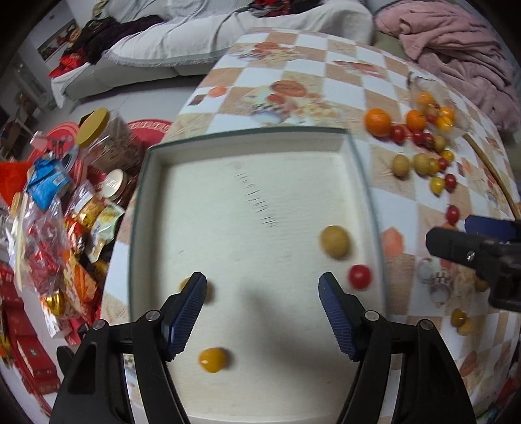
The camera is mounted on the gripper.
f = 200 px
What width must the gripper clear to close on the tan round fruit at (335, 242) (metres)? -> 0.026
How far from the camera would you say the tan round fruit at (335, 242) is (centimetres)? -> 15.1
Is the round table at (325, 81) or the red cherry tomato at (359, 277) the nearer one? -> red cherry tomato
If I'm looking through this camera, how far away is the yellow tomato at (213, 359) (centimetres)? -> 13.1
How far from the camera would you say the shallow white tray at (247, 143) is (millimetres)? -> 193
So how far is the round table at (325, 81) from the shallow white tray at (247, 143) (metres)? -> 0.188
